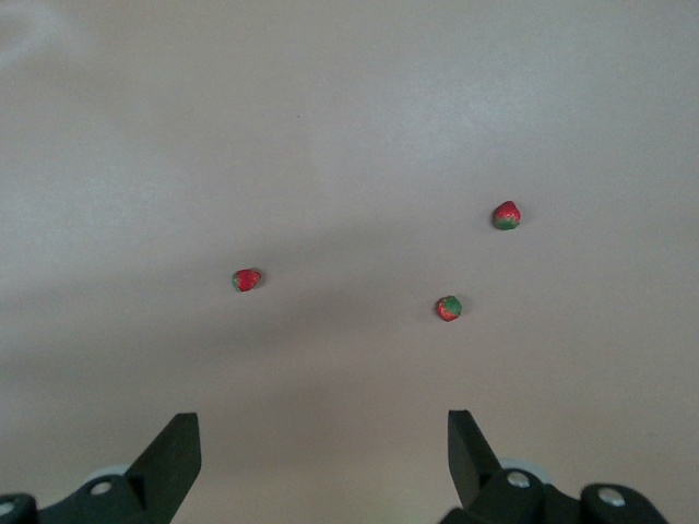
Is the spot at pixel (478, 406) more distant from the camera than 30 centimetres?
yes
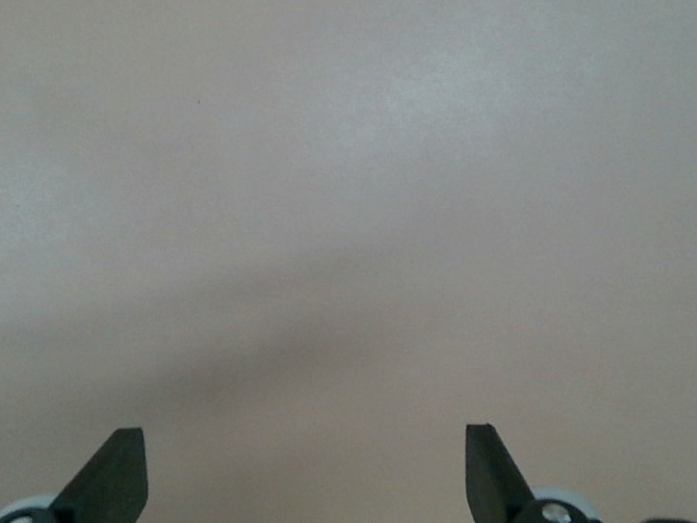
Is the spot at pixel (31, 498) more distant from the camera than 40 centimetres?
yes
